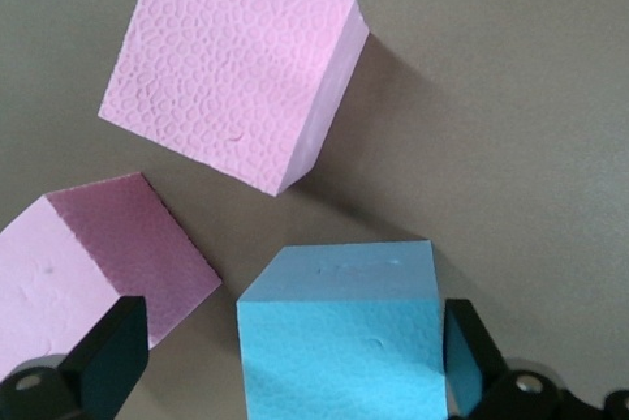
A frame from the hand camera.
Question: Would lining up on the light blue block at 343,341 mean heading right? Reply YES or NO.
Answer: YES

